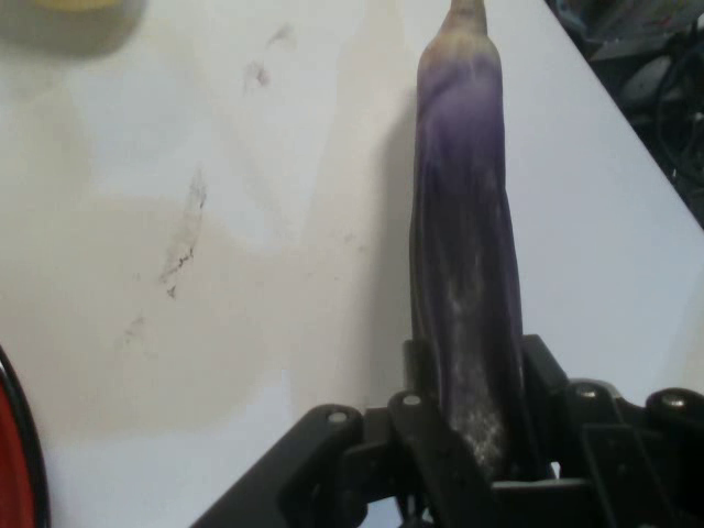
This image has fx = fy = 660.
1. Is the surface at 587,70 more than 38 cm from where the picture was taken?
no
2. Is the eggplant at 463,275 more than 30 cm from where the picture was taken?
no
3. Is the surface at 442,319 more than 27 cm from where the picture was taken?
no
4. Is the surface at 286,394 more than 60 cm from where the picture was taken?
no
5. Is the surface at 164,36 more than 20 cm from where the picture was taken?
yes
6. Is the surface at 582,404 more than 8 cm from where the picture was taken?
yes
